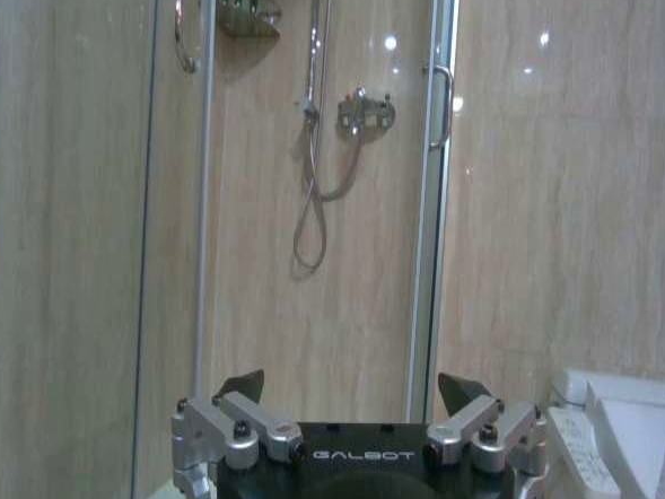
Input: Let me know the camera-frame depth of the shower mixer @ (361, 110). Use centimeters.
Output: 133.3 cm
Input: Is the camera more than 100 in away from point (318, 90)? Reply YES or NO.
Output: NO
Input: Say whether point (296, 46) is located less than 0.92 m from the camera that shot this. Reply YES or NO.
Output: NO
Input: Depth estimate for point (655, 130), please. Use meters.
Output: 1.179 m
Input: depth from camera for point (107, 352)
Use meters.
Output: 0.981 m
